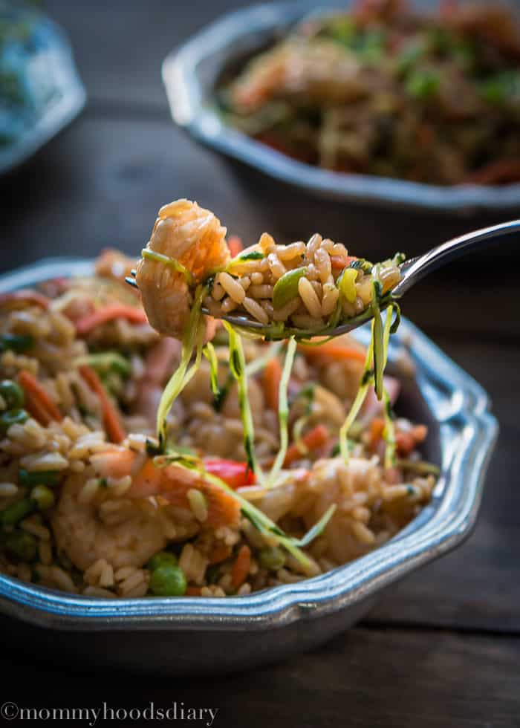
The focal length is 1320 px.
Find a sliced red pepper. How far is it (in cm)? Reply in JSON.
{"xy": [230, 472], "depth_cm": 34.1}
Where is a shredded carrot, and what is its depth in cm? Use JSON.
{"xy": [105, 405], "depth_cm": 35.6}
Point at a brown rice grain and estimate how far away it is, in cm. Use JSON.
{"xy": [44, 462], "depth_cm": 32.2}
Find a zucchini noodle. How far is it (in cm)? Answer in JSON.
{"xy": [261, 517], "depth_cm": 32.8}
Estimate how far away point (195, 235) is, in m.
0.297
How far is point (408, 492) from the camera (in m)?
0.347
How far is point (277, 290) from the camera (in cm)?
29.9
